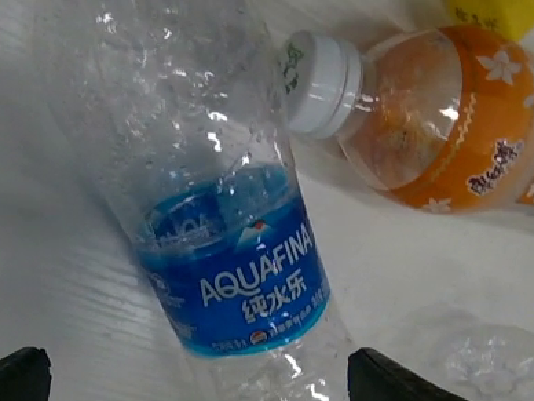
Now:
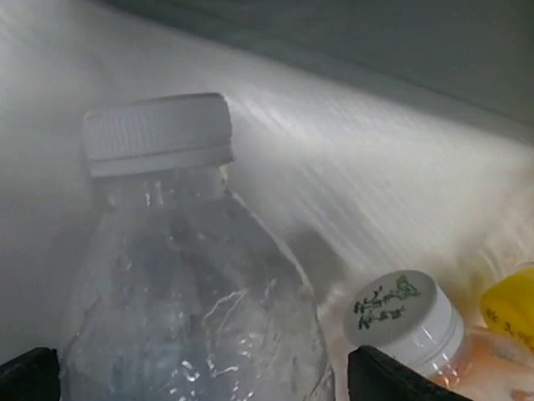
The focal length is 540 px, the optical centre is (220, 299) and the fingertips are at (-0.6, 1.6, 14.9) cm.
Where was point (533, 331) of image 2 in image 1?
[496, 15]
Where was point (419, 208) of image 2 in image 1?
out of view
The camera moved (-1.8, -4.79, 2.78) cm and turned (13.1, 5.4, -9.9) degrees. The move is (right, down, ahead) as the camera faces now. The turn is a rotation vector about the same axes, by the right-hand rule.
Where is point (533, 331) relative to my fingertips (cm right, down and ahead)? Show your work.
In image 1: (496, 15)
Lens distortion: small
With the camera's turn undone = (496, 15) rotated by (-13.1, -5.4, 9.9) degrees = (446, 206)
Shift in y = 206 - 331 = -125 px
Pixels from centre = 206 - 299 = -93 px
Depth = (focal length * move down - pixels from centre * move ahead) / shift = (540 * (-4.79) - (-93) * 2.78) / (-125) = (-2586.6 - (-258.54)) / (-125) = -2328.06 / (-125) = 18.6 cm
Right of the camera = (x - centre x) * depth / focal length = (533 - 220) * 18.6 / 540 = 10.8 cm
Down from the camera = (y - centre y) * depth / focal length = (331 - 299) * 18.6 / 540 = 1.1 cm
Offset = (right, down, depth) - fingertips = (10.8, 1.1, 18.6) - (-0.6, 1.6, 14.9) = (11.4, -0.5, 3.7) cm
Is that point where the fingertips would close? no
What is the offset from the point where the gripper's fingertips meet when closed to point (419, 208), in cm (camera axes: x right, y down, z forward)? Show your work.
In image 1: out of view, so can't triangulate
Depth by eye ≈ 19.4 cm
Right of the camera = (x - centre x) * depth / focal length = (419 - 220) * 19.4 / 540 = 7.1 cm
Down from the camera = (y - centre y) * depth / focal length = (208 - 299) * 19.4 / 540 = -3.3 cm
Offset = (right, down, depth) - fingertips = (7.1, -3.3, 19.4) - (-0.6, 1.6, 14.9) = (7.7, -4.9, 4.5) cm
Is that point where the fingertips would close? no
